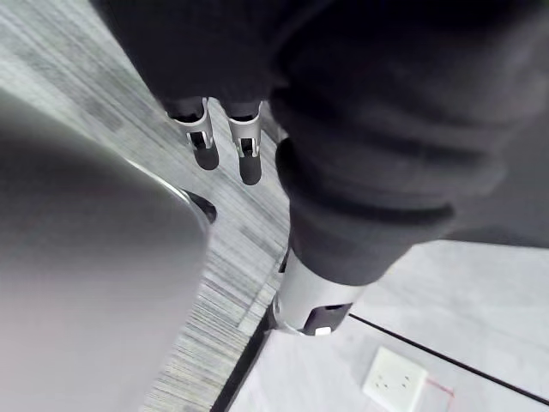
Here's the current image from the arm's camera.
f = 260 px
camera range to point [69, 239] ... 10 cm.
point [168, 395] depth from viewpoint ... 63 cm.
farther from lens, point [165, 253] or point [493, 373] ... Point [493, 373].
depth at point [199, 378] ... 66 cm.
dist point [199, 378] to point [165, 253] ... 67 cm.
